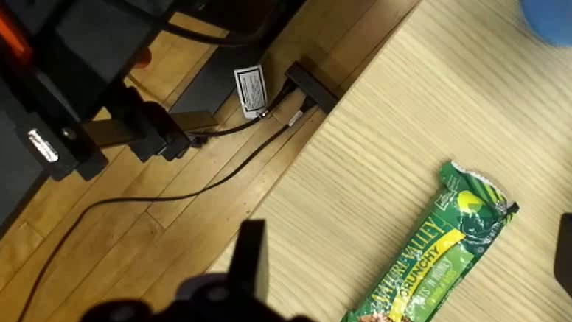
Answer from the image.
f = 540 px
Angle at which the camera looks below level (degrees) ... 79
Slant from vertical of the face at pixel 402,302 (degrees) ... 83
